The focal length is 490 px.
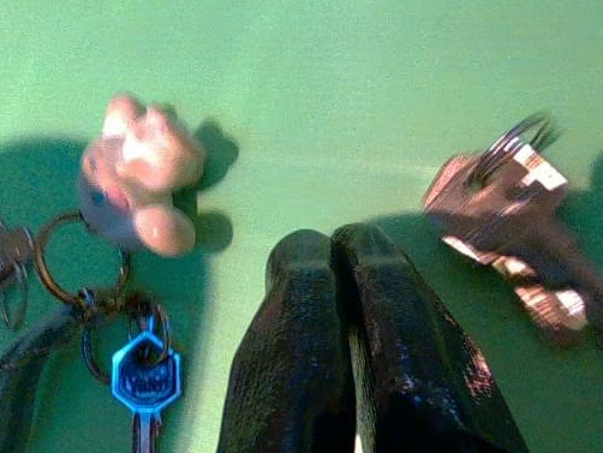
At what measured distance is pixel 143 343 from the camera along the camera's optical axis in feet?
0.431

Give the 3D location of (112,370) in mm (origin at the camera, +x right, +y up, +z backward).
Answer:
(-52, -40, -134)

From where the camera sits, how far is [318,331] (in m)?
0.066

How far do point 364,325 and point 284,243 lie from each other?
1.26 inches

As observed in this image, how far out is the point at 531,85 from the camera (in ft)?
0.377

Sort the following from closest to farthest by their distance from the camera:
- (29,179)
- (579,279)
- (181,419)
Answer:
(579,279)
(181,419)
(29,179)

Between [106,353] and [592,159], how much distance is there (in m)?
0.134

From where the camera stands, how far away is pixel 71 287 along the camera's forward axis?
0.483 ft

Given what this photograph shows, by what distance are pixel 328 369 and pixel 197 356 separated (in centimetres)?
7.5

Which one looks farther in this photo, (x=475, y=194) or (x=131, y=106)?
(x=131, y=106)

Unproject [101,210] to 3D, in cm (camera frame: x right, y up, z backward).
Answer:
(-5.3, 0.4, -12.8)

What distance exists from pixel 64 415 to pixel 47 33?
141 mm

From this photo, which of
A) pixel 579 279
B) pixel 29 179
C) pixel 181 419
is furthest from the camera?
pixel 29 179

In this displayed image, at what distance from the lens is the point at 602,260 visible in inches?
3.96

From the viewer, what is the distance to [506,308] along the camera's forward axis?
105 mm

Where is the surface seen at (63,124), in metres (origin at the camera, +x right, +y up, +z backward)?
(-0.084, 0.036, -0.170)

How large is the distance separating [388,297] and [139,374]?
0.086 meters

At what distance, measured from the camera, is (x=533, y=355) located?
0.101 metres

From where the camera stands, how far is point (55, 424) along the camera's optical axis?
0.140m

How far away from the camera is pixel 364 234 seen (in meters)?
0.090

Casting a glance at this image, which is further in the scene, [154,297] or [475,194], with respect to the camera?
[154,297]

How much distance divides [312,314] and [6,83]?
181mm
